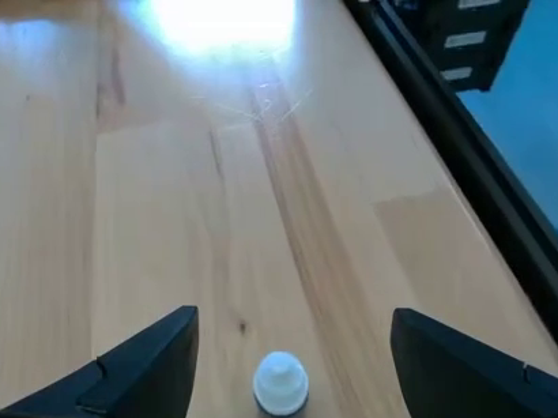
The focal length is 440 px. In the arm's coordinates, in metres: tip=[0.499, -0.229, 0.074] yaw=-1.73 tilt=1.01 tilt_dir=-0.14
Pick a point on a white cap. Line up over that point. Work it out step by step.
White cap: pixel (281, 381)
Where the gripper would land: (290, 372)
Offset right in the image ≈ -0.003 m
Offset up in the image ≈ -0.002 m
Image right, in the arm's axes = (cos(yaw), sin(yaw)) = (cos(-1.73), sin(-1.73)) = (-0.159, -0.987)
Image up, in the arm's axes = (-sin(yaw), cos(yaw)) = (0.987, -0.159)
Move = offset right * image right + offset up * image up = -0.003 * (-0.159, -0.987) + (-0.002) * (0.987, -0.159) = (-0.001, 0.003) m
Goal = tip + move = (0.499, -0.229) + (-0.001, 0.003) = (0.498, -0.226) m
Length of the move = sqrt((-0.001)^2 + 0.003^2) = 0.003 m
Lined up to begin with (within 0.02 m)? 0.003 < 0.02, so yes
